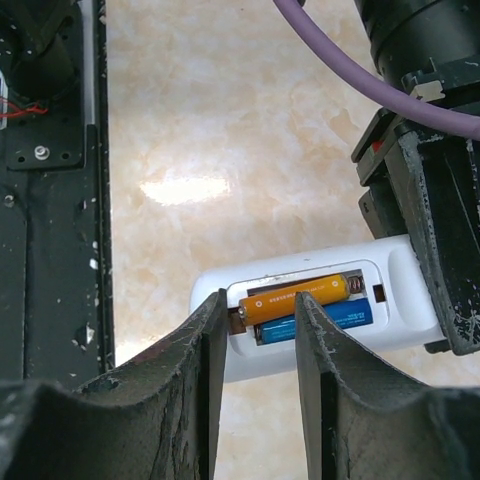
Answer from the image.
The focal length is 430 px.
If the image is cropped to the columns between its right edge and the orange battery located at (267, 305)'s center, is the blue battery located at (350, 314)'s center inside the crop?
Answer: Yes.
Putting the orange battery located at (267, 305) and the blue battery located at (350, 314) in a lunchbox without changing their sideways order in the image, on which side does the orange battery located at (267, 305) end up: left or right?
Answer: Left.
